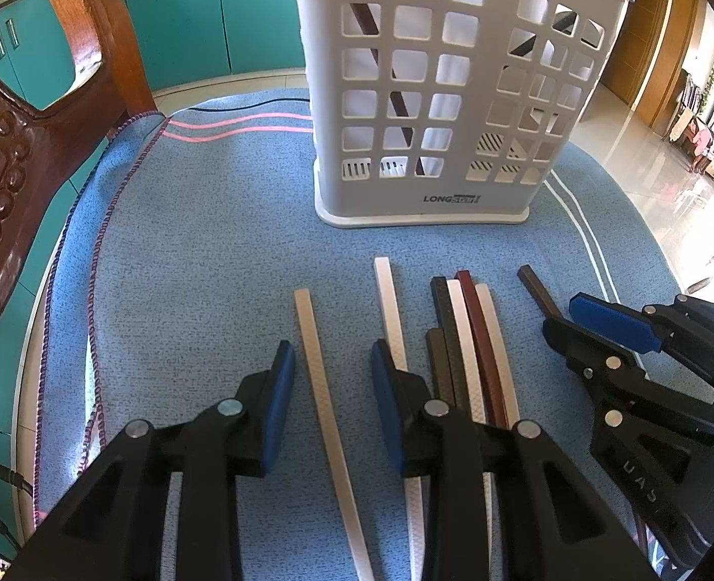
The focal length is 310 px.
The Euclidean distance from the spot at (288,369) to the cream chopstick near (317,353) measures 2.1 centimetres.
From the camera's viewpoint, the farther of the cream chopstick near (317,353) and the white holder near (426,98) is the cream chopstick.
As the crow flies, the white holder near (426,98) to the spot at (508,222) is 9.6 centimetres.
The z-distance from the camera to the blue cloth near (183,260) is 13.4 centimetres.
From the viewpoint of this photo, the spot at (288,369) is 10.3 centimetres away.
